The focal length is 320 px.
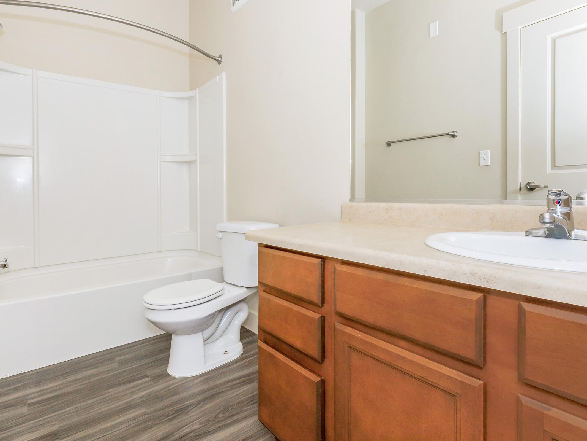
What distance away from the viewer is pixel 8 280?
216 centimetres

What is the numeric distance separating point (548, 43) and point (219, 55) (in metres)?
2.27

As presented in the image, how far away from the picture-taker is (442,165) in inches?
49.4

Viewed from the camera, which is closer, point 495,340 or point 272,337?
point 495,340

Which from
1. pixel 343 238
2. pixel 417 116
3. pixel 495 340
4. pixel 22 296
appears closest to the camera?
pixel 495 340

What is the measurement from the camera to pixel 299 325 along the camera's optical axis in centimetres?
105

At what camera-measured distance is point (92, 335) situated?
1.99 metres

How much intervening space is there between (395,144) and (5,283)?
8.42ft

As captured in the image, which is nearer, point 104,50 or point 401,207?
point 401,207

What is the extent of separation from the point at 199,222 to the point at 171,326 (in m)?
1.45

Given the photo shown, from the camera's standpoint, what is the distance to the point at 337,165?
167 cm

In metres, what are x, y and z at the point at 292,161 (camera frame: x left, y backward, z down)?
(0.01, -1.94, -0.35)

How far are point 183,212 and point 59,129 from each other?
1.16 meters

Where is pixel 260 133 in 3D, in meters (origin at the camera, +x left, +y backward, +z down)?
(0.22, -2.18, -0.59)

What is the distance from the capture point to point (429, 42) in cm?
127

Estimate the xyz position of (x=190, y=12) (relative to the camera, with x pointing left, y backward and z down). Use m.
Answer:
(1.01, -3.16, -2.03)

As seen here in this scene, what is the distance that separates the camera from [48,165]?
244 centimetres

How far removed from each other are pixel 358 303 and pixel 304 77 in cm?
140

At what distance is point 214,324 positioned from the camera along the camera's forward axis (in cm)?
192

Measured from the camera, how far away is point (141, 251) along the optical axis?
2883 millimetres

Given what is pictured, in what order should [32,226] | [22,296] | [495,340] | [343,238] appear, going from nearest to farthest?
[495,340], [343,238], [22,296], [32,226]

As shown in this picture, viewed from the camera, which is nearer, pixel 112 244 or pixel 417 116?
pixel 417 116

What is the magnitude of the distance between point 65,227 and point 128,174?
2.10 feet
